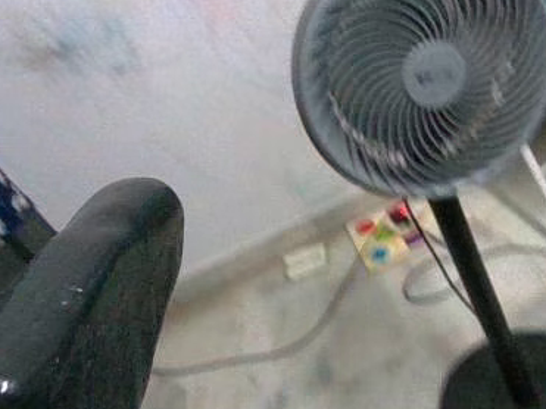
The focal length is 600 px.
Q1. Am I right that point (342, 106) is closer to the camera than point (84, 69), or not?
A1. yes

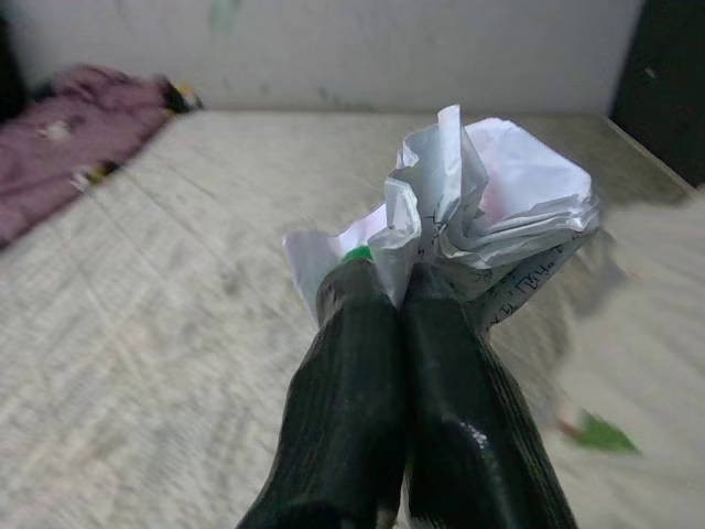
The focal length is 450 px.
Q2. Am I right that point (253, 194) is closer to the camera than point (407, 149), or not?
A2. no

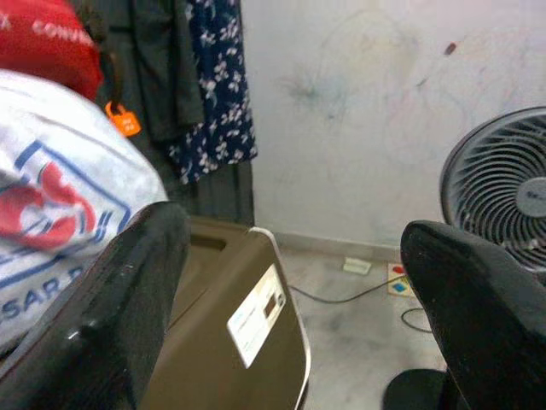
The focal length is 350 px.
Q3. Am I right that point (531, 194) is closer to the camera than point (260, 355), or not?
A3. no

